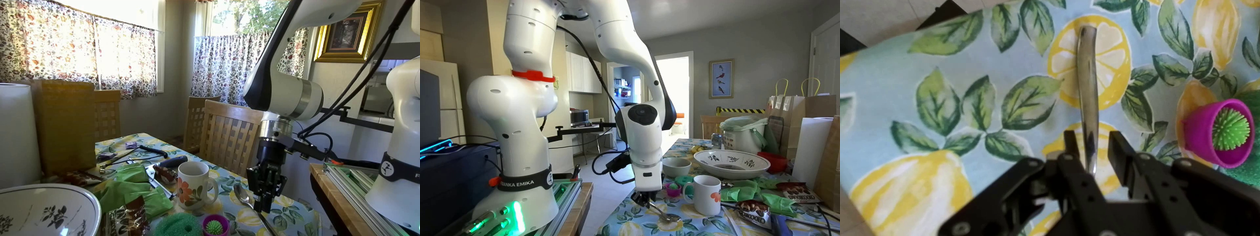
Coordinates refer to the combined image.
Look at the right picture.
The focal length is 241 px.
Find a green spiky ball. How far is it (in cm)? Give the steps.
Pixel: (1230, 129)
Opposite edges: (1230, 108), (1230, 149)
Apparent span = 149 - 108 = 41 px
Real span ≈ 3.6 cm
Distance = focal length * real span / apparent span = 241 * 3.6 / 41 = 21.2 cm
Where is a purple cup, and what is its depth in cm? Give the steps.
Pixel: (1197, 134)
Opposite edges: (1216, 102), (1223, 167)
Apparent span = sqrt((1223 - 1216)^2 + (167 - 102)^2) = 65 px
Real span ≈ 5.5 cm
Distance = focal length * real span / apparent span = 241 * 5.5 / 65 = 20.4 cm
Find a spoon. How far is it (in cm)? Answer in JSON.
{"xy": [1089, 98], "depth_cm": 18.5}
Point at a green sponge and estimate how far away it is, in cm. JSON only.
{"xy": [1245, 175], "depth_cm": 23.4}
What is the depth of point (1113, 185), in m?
0.21
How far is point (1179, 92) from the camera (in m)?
0.23
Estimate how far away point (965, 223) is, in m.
0.08
